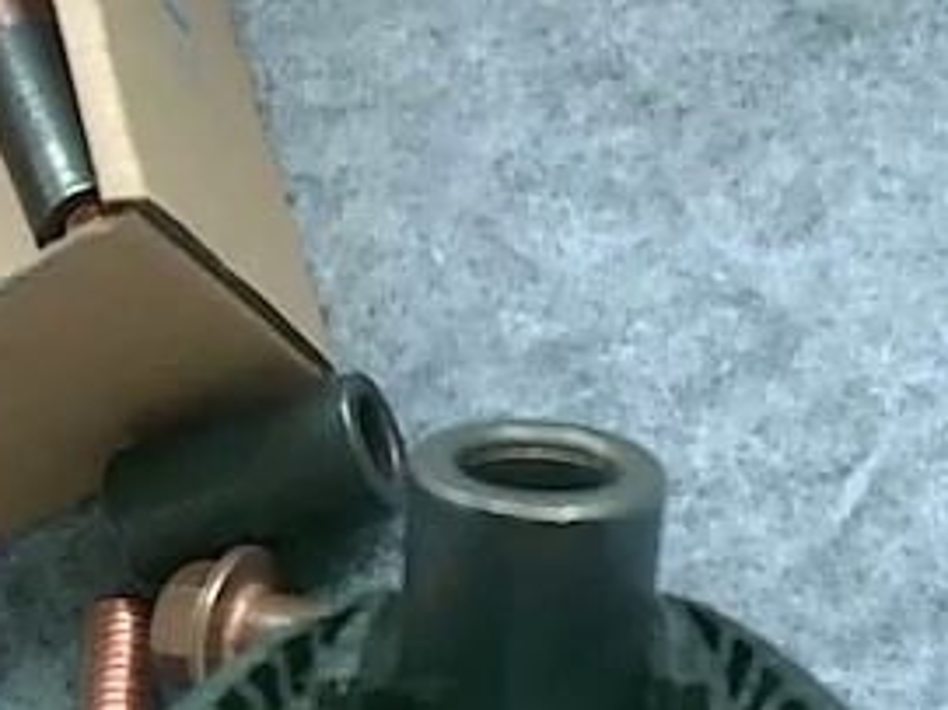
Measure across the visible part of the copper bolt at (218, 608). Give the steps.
Physical size ≈ 1.6 cm
Edges: (152, 646), (274, 578)
Apparent size = √((274 − 152)² + (646 − 578)²) = 140 px
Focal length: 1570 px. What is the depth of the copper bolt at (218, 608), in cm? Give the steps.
Depth = focal length × physical size ÷ apparent size = 1570 × 1.6 ÷ 140 = 17.9 cm
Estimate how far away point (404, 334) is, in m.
0.211
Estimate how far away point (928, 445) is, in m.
0.184
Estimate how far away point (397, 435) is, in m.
0.202
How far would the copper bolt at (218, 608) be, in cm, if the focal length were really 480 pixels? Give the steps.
Depth = focal length × physical size ÷ apparent size = 480 × 1.6 ÷ 140 = 5.5 cm
